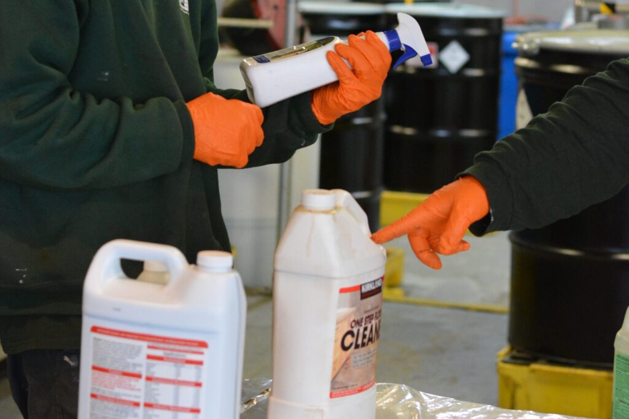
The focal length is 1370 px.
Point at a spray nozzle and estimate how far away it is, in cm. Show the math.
Location: (408, 40)
Opposite edges: (397, 13), (424, 66)
Span in the image = √((424 − 397)² + (66 − 13)²) = 59 px
True span ≈ 8.1 cm
Depth = focal length × true span ÷ span in the image = 1370 × 8.1 ÷ 59 = 188.1 cm
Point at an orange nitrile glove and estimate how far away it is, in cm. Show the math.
Location: (440, 221)
Opposite edges: (376, 242), (486, 192)
Span in the image = √((486 − 376)² + (242 − 192)²) = 121 px
True span ≈ 15.9 cm
Depth = focal length × true span ÷ span in the image = 1370 × 15.9 ÷ 121 = 180.0 cm
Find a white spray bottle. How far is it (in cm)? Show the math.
Location: (316, 66)
Opposite edges: (246, 83), (423, 35)
Span in the image = √((423 − 246)² + (83 − 35)²) = 183 px
True span ≈ 25.1 cm
Depth = focal length × true span ÷ span in the image = 1370 × 25.1 ÷ 183 = 187.9 cm
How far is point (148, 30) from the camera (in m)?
1.810
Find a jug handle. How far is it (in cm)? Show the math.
Location: (133, 253)
Opposite edges: (89, 265), (185, 257)
Span in the image = √((185 − 89)² + (265 − 257)²) = 96 px
True span ≈ 11.0 cm
Depth = focal length × true span ÷ span in the image = 1370 × 11.0 ÷ 96 = 157.0 cm
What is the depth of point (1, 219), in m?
1.797
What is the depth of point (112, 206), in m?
1.822
